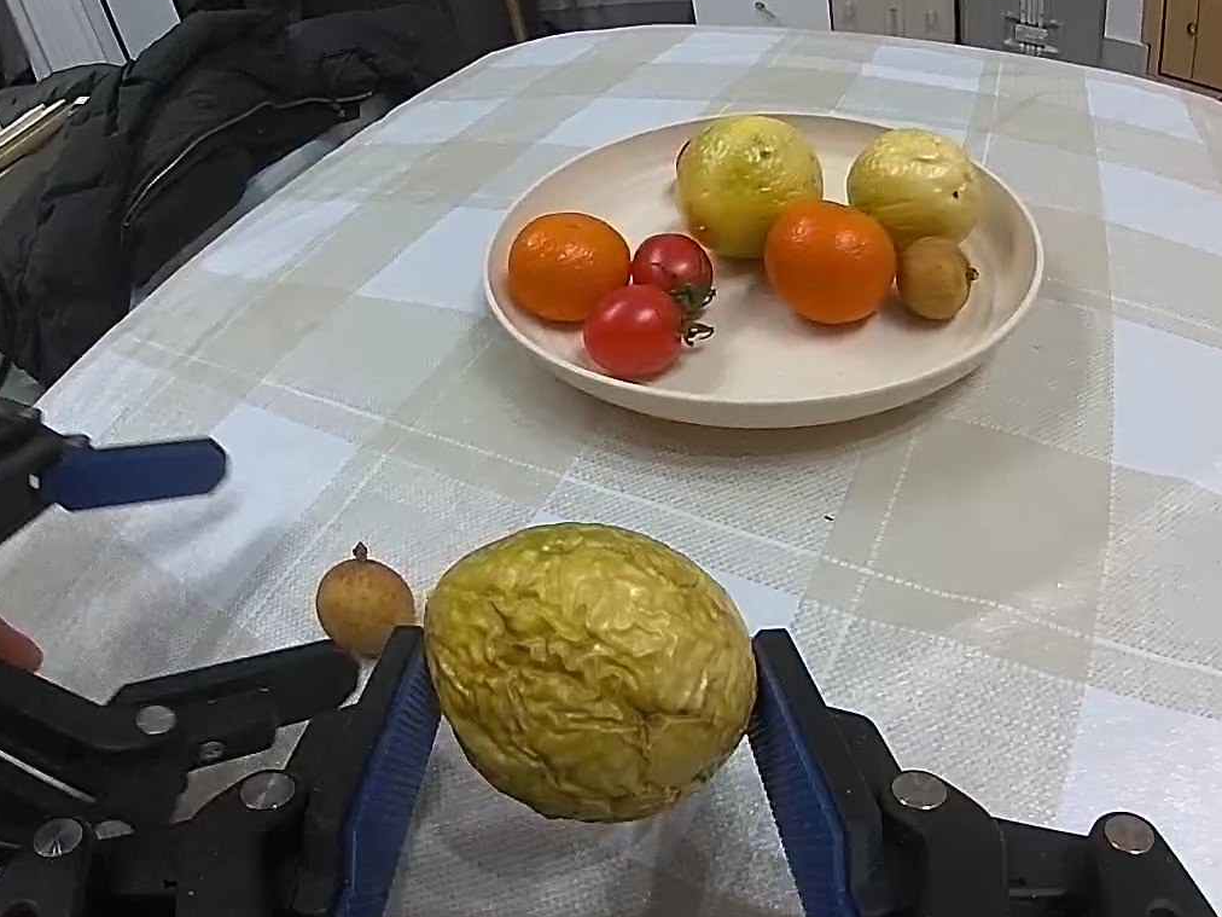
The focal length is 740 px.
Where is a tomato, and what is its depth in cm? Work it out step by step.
Pixel: (632, 334)
Edges: (603, 299), (669, 365)
Span in the image = √((669 - 603)² + (365 - 299)²) = 93 px
Physical span ≈ 3.1 cm
Distance = focal length × physical span / span in the image = 740 × 3.1 / 93 = 24.7 cm
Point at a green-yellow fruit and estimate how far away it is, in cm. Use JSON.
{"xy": [592, 671], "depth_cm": 9.6}
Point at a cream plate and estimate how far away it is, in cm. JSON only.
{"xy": [767, 371], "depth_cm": 24.5}
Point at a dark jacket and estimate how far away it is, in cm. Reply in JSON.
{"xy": [163, 154], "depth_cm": 67.2}
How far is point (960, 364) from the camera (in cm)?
19.5
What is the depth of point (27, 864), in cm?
5.3
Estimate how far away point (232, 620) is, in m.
0.22
